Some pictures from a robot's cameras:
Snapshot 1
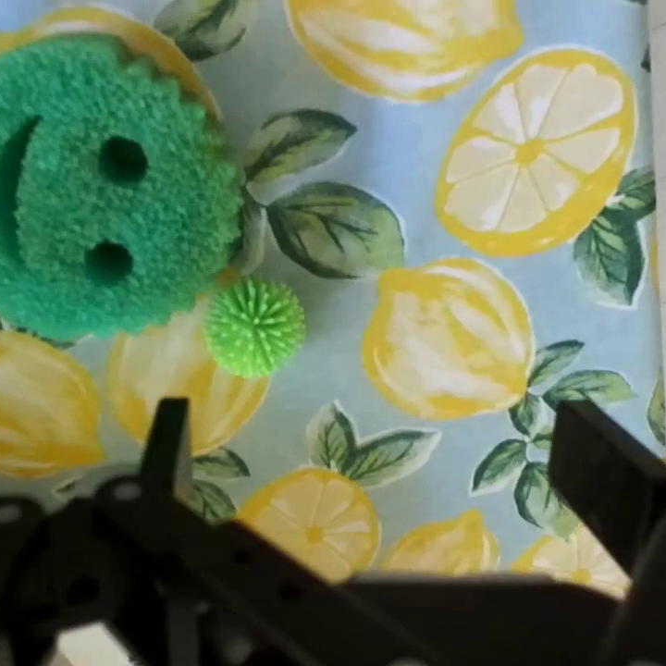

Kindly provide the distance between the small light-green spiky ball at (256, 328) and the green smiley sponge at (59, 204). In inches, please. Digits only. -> 3.2
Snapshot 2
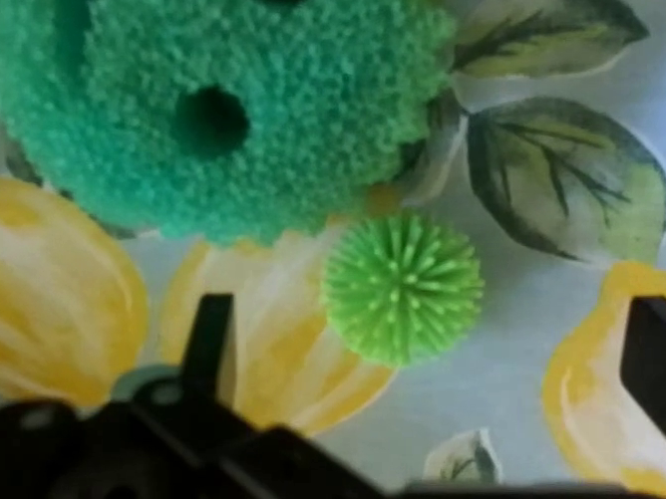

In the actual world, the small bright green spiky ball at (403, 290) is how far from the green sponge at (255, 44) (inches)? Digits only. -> 2.6
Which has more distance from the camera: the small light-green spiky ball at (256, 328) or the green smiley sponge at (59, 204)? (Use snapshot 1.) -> small light-green spiky ball
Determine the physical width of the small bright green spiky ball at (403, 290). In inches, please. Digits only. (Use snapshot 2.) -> 1.5
